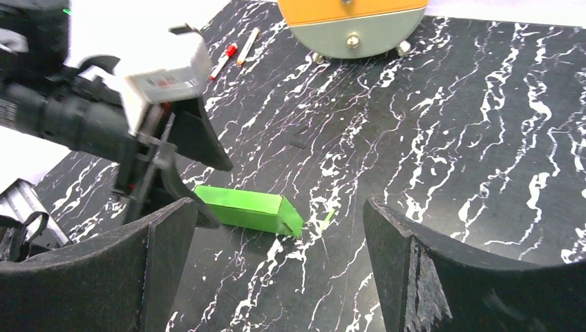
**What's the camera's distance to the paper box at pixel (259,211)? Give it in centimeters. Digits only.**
34.1

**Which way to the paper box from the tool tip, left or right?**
left

